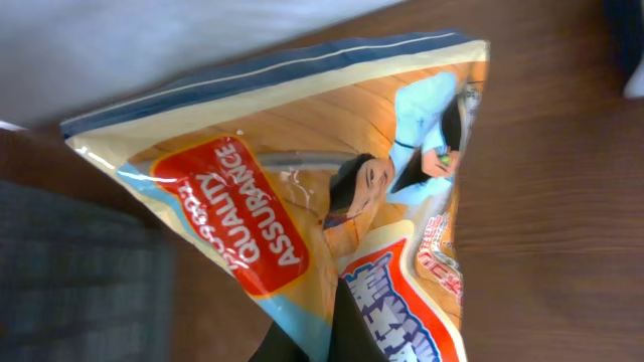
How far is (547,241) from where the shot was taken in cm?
23.8

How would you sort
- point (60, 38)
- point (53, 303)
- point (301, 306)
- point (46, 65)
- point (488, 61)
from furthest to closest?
1. point (46, 65)
2. point (60, 38)
3. point (488, 61)
4. point (53, 303)
5. point (301, 306)

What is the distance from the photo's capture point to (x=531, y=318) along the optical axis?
9.12 inches

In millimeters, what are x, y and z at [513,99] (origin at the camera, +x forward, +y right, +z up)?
(270, 159, 69)

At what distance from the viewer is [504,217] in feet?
0.830

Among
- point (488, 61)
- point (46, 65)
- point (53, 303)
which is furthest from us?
point (46, 65)

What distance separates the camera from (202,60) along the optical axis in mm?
431

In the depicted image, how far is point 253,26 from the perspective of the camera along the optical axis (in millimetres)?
376

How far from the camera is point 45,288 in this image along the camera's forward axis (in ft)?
0.764

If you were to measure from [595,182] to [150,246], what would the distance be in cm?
38.9

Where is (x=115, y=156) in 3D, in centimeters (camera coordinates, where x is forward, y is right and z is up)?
(6.6, -4.2, 0.5)

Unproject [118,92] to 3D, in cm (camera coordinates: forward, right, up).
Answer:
(48.6, -30.7, 13.4)

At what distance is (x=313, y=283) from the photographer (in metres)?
0.063

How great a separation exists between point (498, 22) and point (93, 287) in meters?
0.415

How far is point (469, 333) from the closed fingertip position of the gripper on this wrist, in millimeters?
204

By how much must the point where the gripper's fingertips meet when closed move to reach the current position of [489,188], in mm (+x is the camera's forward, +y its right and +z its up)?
(167, 135, 28)

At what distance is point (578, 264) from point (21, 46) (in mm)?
596

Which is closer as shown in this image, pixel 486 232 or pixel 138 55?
pixel 486 232

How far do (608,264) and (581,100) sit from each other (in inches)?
4.85

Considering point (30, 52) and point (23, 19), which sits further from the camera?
point (30, 52)

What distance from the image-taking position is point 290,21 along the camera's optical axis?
14.56 inches

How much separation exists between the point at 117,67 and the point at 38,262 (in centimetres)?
30.1

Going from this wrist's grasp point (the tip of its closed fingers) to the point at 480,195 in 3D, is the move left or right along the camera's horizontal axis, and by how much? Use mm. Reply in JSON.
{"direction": "right", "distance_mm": 129}

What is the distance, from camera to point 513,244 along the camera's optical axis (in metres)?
0.246

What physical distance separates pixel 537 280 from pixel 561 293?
0.016 metres

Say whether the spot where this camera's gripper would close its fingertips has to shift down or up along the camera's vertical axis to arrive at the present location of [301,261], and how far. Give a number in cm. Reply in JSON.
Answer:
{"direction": "up", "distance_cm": 1.8}

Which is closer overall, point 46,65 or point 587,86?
point 587,86
